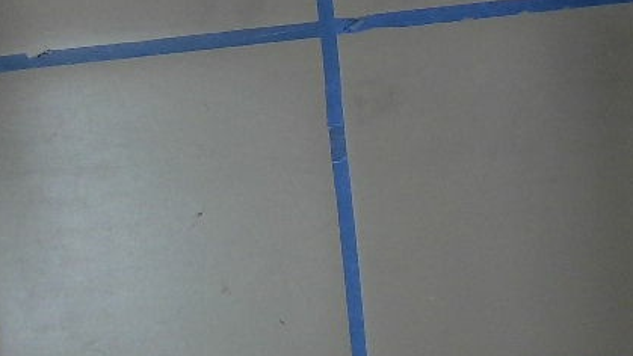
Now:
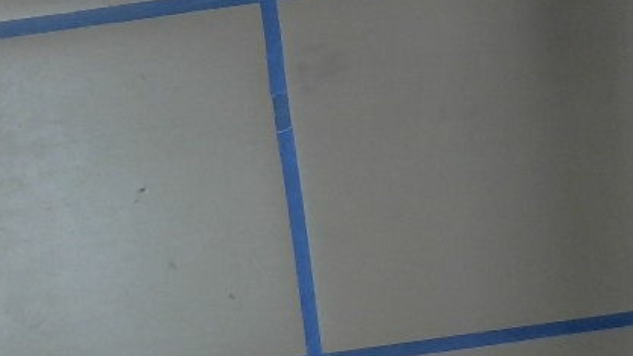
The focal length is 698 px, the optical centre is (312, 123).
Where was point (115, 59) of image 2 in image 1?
[180, 87]
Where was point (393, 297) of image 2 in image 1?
[440, 330]
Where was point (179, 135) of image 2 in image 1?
[237, 162]
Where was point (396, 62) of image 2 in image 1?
[451, 98]
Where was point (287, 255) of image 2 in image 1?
[337, 284]
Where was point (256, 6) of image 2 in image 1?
[316, 40]
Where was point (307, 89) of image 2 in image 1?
[363, 122]
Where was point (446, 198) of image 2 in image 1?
[496, 233]
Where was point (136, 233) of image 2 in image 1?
[192, 256]
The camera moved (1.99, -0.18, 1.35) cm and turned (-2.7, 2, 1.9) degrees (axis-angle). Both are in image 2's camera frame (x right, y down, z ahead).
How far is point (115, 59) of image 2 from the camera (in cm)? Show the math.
In image 1: (180, 87)
Lens distortion: small
Without the rotation = (180, 87) rotated by (2.7, -2, -1.9) degrees = (152, 58)
Disparity in x = 152 − 115 = 37 px
Pixels from centre = 152 − 312 = -160 px
Depth = (focal length × move right − pixels from centre × move ahead) / disparity = (698 × 1.99 − (-160) × 1.35) / 37 = (1389.02 − (-216)) / 37 = 1605.02 / 37 = 43.4 cm
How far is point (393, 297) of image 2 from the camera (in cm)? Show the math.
In image 1: (440, 330)
Lens distortion: small
Without the rotation = (440, 330) rotated by (2.7, -2, -1.9) degrees = (420, 290)
Disparity in x = 420 − 393 = 27 px
Pixels from centre = 420 − 312 = 108 px
Depth = (focal length × move right − pixels from centre × move ahead) / disparity = (698 × 1.99 − 108 × 1.35) / 27 = (1389.02 − 145.8) / 27 = 1243.22 / 27 = 46.0 cm
